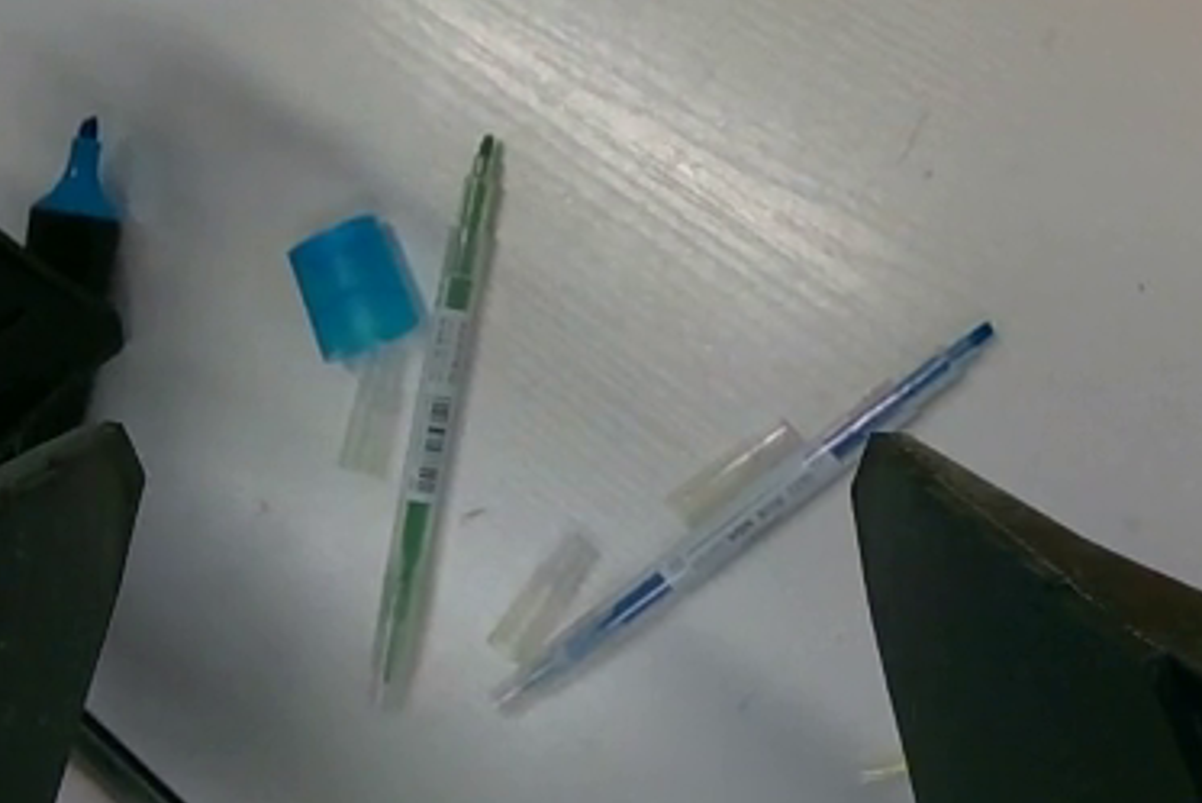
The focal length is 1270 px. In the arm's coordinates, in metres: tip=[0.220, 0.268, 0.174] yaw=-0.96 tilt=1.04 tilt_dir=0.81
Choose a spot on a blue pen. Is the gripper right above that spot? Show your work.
Blue pen: at (768, 501)
Going straight down, the gripper lands at: (732, 464)
Gap right in the image: about 0.009 m
Gap up in the image: about -0.009 m
Image right, in the arm's axes = (cos(yaw), sin(yaw)) = (cos(-0.96), sin(-0.96)) = (0.574, -0.819)
Image up, in the arm's axes = (-sin(yaw), cos(yaw)) = (0.819, 0.574)
Move = gap right * image right + gap up * image up = 0.009 * (0.574, -0.819) + (-0.009) * (0.819, 0.574) = (-0.002, -0.013) m
New position = tip + move = (0.220, 0.268) + (-0.002, -0.013) = (0.218, 0.255) m
Distance to move = sqrt((-0.002)^2 + (-0.013)^2) = 0.013 m
Lined up (within 0.02 m)? 0.013 < 0.02, so yes
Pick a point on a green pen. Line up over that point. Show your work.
Green pen: at (436, 404)
Going straight down, the gripper lands at: (732, 464)
Gap right in the image: about -0.072 m
Gap up in the image: about 0.015 m
Image right, in the arm's axes = (cos(yaw), sin(yaw)) = (cos(-0.96), sin(-0.96)) = (0.574, -0.819)
Image up, in the arm's axes = (-sin(yaw), cos(yaw)) = (0.819, 0.574)
Move = gap right * image right + gap up * image up = -0.072 * (0.574, -0.819) + 0.015 * (0.819, 0.574) = (-0.029, 0.068) m
New position = tip + move = (0.220, 0.268) + (-0.029, 0.068) = (0.191, 0.336) m
Distance to move = sqrt((-0.029)^2 + 0.068^2) = 0.074 m
Lined up already (within 0.02 m)? 0.074 >= 0.02, so no
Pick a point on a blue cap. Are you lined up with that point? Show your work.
Blue cap: at (352, 288)
Going straight down, the gripper lands at: (732, 464)
Gap right in the image: about -0.092 m
Gap up in the image: about 0.044 m
Image right, in the arm's axes = (cos(yaw), sin(yaw)) = (cos(-0.96), sin(-0.96)) = (0.574, -0.819)
Image up, in the arm's axes = (-sin(yaw), cos(yaw)) = (0.819, 0.574)
Move = gap right * image right + gap up * image up = -0.092 * (0.574, -0.819) + 0.044 * (0.819, 0.574) = (-0.017, 0.101) m
New position = tip + move = (0.220, 0.268) + (-0.017, 0.101) = (0.203, 0.369) m
Distance to move = sqrt((-0.017)^2 + 0.101^2) = 0.102 m
Lined up (within 0.02 m)? 0.102 >= 0.02, so no
